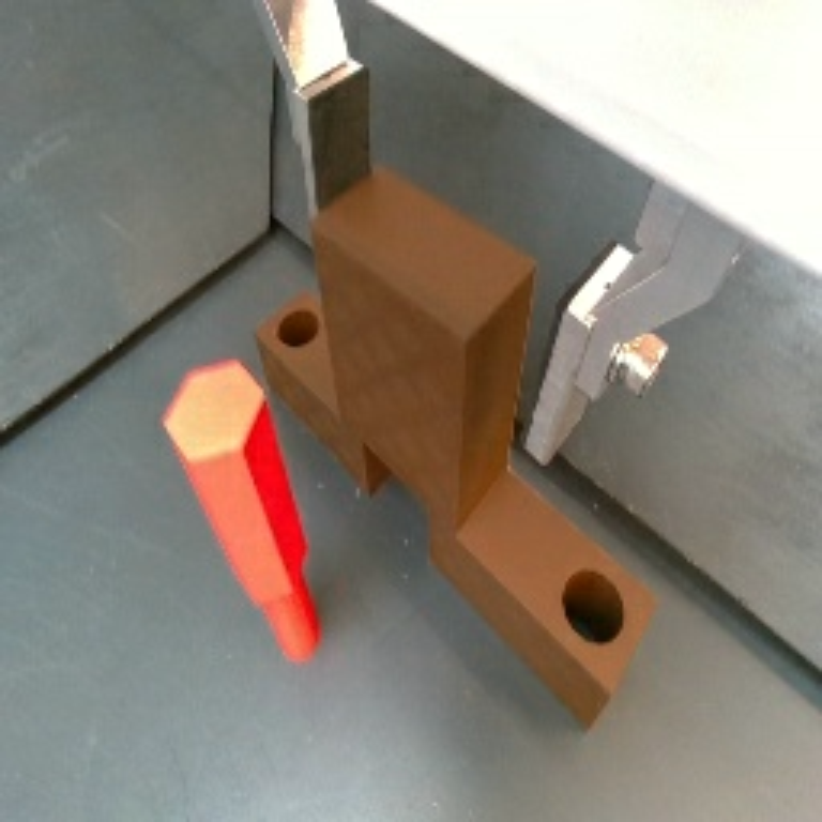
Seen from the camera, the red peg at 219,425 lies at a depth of 4.4 inches.
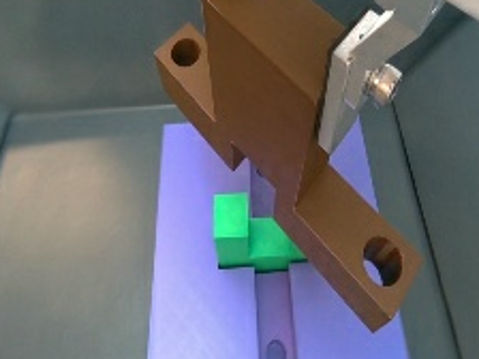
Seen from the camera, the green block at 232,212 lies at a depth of 11.4 inches.
